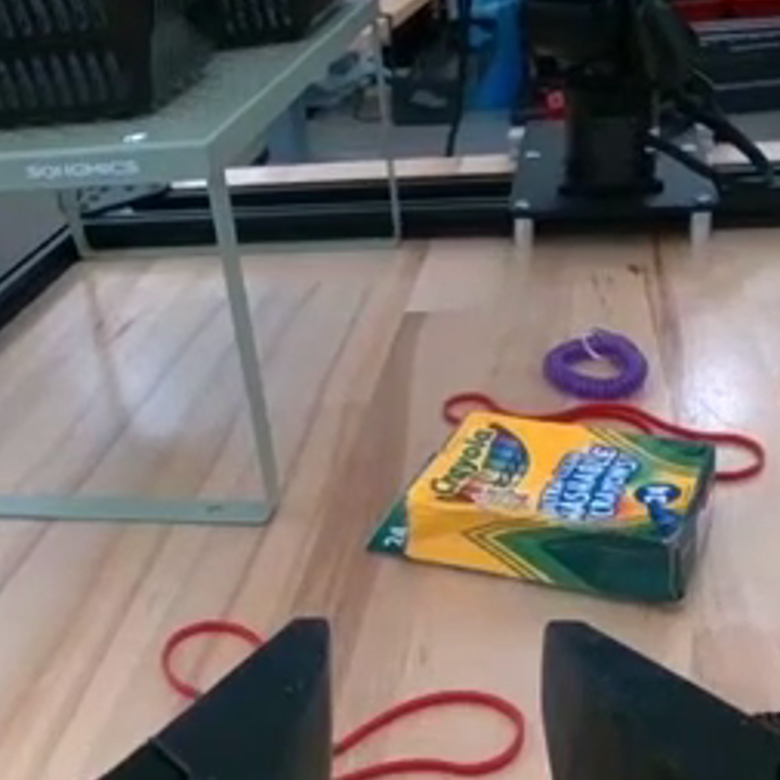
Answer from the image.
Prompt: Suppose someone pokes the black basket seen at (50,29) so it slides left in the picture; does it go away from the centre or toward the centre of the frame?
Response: away from the centre

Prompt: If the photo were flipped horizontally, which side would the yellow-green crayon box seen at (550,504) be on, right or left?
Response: left

